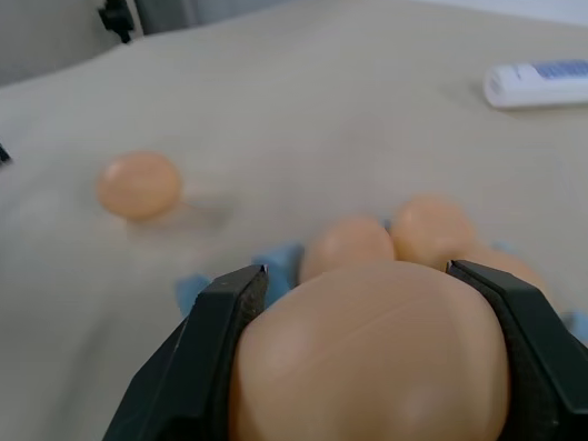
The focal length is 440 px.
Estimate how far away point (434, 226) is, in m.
0.213
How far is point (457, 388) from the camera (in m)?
0.062
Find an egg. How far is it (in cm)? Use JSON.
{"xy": [368, 393], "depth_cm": 6.0}
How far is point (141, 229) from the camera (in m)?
0.280
